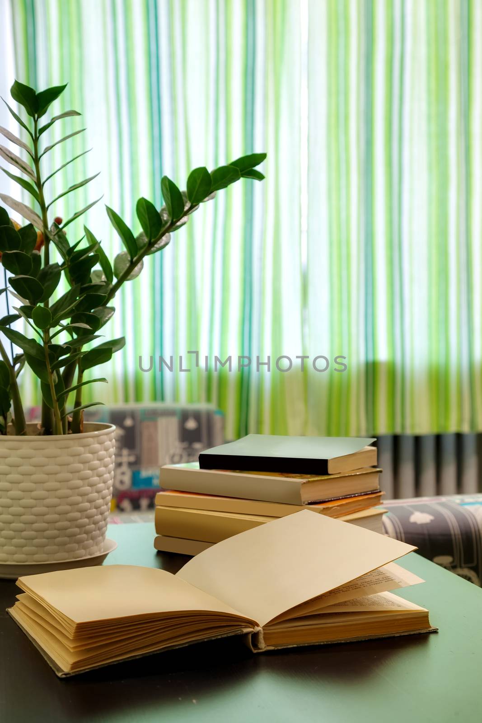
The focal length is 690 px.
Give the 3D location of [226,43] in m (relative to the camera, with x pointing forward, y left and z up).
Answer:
(2.32, 0.05, 1.07)

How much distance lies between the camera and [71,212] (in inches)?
85.7

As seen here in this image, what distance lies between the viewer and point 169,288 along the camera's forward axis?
2.33 meters

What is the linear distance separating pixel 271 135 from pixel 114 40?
60 cm

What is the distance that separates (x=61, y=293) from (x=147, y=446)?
2.16ft

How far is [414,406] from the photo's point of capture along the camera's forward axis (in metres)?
2.56

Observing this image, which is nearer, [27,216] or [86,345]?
[27,216]

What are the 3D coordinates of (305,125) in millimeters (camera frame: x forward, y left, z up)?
(2461, -231, 843)

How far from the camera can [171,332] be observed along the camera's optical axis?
2332mm

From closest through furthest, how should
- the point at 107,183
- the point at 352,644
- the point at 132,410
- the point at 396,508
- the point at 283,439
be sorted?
the point at 352,644
the point at 283,439
the point at 396,508
the point at 132,410
the point at 107,183

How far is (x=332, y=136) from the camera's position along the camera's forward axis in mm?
2453

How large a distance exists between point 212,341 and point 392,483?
887mm

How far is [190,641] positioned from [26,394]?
5.96 feet

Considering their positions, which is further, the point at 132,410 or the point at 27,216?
the point at 132,410

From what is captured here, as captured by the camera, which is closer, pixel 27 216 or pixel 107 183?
pixel 27 216

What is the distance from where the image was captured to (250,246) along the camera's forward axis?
2379 millimetres

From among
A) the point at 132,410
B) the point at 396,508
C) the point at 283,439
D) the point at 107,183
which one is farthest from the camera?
the point at 107,183

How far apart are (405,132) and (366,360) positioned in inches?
33.2

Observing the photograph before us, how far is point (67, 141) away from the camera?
2244 mm

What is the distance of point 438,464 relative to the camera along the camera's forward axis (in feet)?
8.75

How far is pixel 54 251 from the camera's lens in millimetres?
2215

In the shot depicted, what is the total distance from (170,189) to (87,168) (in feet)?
5.38

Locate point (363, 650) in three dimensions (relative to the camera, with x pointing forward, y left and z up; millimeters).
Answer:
(512, -91, -215)
